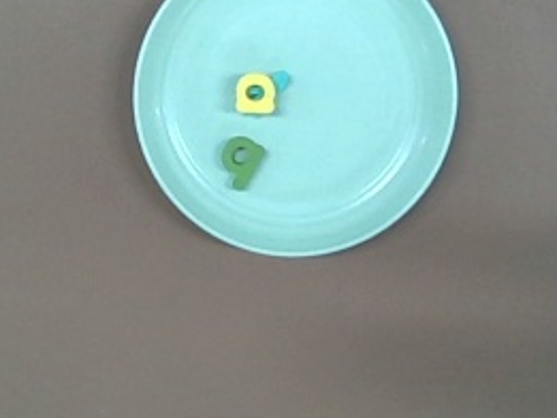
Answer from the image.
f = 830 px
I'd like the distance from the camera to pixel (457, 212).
The camera is 55.0 cm from pixel (457, 212).

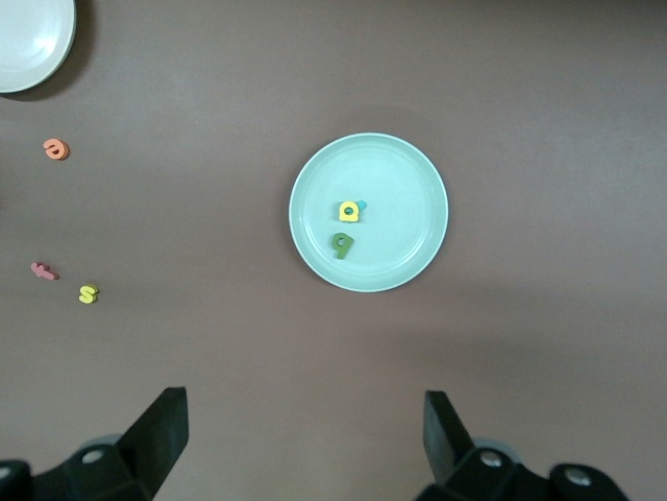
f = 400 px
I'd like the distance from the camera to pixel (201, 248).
The camera is 54.4 cm from pixel (201, 248).

